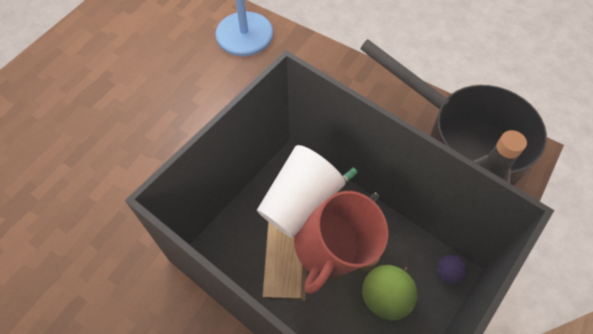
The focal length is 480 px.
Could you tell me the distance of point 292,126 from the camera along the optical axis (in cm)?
81.5

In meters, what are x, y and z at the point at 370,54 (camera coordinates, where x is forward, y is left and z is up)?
(0.814, -0.126, 0.191)

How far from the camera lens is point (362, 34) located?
7.380 ft

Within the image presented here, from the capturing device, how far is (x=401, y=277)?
659mm

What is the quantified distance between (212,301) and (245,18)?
0.541 m

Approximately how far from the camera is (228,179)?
741 millimetres

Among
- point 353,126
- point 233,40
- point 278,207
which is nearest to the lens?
point 278,207

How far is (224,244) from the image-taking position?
0.763 m

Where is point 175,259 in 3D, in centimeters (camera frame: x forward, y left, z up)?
(67.2, 17.1, -13.0)

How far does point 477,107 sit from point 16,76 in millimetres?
879

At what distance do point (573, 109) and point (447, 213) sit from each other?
1674mm

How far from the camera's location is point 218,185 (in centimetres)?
72.4

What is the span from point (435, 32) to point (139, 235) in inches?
74.35

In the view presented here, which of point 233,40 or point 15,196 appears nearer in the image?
point 15,196

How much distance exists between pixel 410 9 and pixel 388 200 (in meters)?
1.799

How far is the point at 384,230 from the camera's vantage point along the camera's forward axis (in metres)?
0.569

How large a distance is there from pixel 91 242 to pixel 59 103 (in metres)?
0.302

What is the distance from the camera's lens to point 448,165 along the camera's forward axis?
0.608 m

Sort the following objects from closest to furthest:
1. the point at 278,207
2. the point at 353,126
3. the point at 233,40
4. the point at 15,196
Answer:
the point at 278,207
the point at 353,126
the point at 15,196
the point at 233,40

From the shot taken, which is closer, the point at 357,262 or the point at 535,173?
the point at 357,262

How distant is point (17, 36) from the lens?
2.260m

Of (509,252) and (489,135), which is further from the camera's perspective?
(489,135)

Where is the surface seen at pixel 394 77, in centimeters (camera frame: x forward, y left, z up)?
(93.3, -19.2, 17.5)
